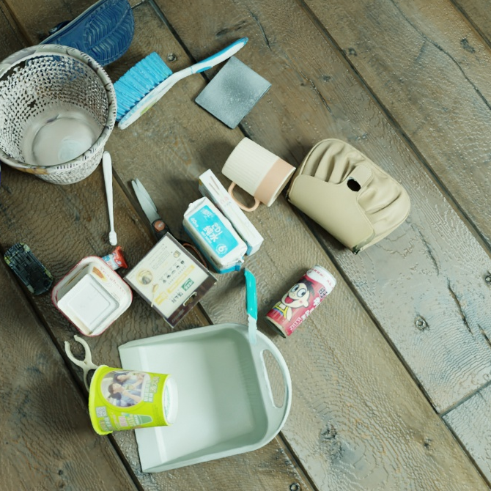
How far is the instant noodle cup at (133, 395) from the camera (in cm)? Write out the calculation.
Opposite edges: (88, 399), (177, 399)
Physical span ≈ 14.5 cm
Span in the image = 177 − 88 = 89 px
Focal length ≈ 670 px
Depth = focal length × physical span ÷ span in the image = 670 × 14.5 ÷ 89 = 109.2 cm
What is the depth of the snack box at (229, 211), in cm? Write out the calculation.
Opposite edges: (201, 174), (258, 250)
Physical span ≈ 16.8 cm
Span in the image = √((258 − 201)² + (250 − 174)²) = 95 px
Depth = focal length × physical span ÷ span in the image = 670 × 16.8 ÷ 95 = 118.5 cm
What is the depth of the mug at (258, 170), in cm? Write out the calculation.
Opposite edges: (277, 155), (242, 209)
Physical span ≈ 11.5 cm
Span in the image = √((277 − 242)² + (209 − 155)²) = 64 px
Depth = focal length × physical span ÷ span in the image = 670 × 11.5 ÷ 64 = 120.4 cm
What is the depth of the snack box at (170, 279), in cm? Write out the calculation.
Opposite edges: (146, 253), (197, 302)
Physical span ≈ 12.3 cm
Span in the image = √((197 − 146)² + (302 − 253)²) = 71 px
Depth = focal length × physical span ÷ span in the image = 670 × 12.3 ÷ 71 = 116.1 cm
